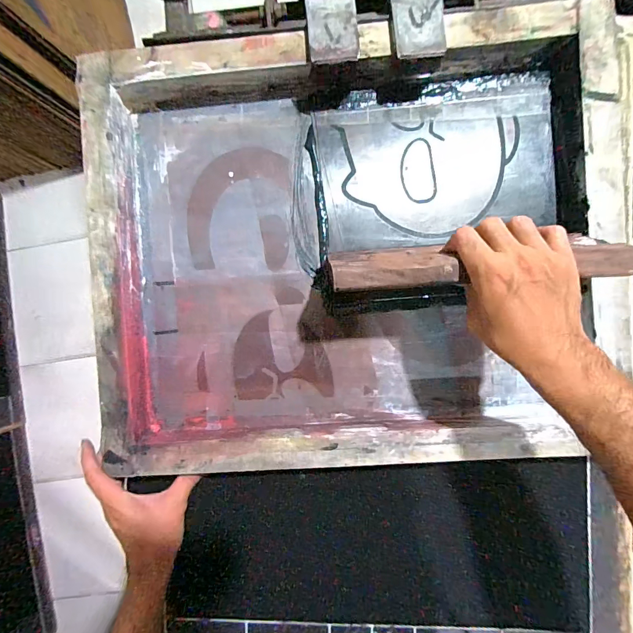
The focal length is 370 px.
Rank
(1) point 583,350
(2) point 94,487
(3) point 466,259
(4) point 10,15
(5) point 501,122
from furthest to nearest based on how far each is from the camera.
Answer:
(4) point 10,15 → (5) point 501,122 → (2) point 94,487 → (3) point 466,259 → (1) point 583,350

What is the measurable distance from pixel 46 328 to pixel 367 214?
4.301ft

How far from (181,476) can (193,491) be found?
0.89 inches

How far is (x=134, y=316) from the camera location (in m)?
0.415

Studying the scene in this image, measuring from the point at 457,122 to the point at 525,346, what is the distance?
0.292 m

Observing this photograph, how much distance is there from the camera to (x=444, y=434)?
0.398m

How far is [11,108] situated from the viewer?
1.118 m

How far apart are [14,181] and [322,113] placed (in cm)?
132.5

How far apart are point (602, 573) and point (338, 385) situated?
373 millimetres

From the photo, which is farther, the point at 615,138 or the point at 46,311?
the point at 46,311

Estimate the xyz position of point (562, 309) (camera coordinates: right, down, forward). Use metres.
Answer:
(0.190, -0.004, 0.292)

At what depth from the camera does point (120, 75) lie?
409 mm

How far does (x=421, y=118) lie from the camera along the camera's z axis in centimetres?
44.3

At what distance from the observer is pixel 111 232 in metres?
0.403

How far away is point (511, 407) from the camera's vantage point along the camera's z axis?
0.428 m

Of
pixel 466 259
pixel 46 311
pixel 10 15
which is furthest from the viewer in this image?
pixel 46 311

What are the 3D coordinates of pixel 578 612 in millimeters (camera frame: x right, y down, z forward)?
(304, 345, 428)

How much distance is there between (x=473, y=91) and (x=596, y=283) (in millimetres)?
256

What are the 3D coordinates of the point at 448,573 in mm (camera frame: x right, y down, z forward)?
(161, 314, 445)

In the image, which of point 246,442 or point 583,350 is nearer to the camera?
point 583,350

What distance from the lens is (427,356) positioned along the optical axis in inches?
17.32

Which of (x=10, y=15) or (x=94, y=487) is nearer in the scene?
(x=94, y=487)

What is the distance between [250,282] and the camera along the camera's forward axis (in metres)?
0.438
